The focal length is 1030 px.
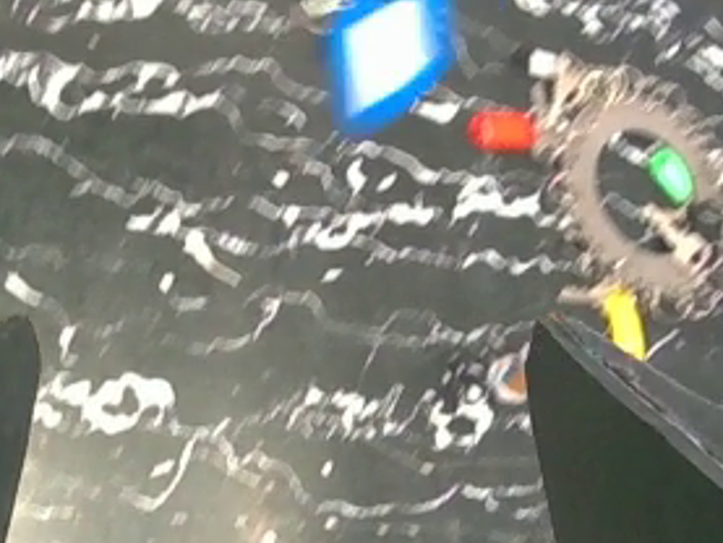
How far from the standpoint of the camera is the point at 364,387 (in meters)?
0.56

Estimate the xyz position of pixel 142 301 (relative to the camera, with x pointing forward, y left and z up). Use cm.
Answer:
(50.3, 10.9, -1.5)

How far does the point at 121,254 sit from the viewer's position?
503mm

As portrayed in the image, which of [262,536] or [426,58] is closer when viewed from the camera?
[426,58]

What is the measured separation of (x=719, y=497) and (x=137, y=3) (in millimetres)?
502

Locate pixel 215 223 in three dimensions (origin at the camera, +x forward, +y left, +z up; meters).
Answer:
(0.533, 0.077, 0.026)

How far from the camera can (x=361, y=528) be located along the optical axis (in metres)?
0.54

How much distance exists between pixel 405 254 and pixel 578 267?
0.13m

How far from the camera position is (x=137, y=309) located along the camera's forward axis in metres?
0.50

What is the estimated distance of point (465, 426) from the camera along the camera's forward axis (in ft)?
1.91

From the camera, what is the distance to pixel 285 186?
55.9 cm

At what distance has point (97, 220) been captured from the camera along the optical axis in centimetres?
50.1

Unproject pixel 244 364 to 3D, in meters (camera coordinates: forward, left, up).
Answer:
(0.524, 0.060, -0.047)

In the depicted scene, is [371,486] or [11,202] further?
[371,486]

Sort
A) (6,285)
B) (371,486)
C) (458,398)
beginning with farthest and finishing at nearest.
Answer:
(458,398), (371,486), (6,285)

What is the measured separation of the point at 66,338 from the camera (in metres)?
0.48

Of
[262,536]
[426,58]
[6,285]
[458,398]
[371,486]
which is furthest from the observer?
[458,398]

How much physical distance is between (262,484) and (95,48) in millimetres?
239

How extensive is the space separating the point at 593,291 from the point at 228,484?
0.27 metres

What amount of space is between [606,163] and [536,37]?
3.74 inches

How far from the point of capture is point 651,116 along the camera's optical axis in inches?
28.17

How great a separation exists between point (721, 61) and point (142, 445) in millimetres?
526

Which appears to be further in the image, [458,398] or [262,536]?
[458,398]
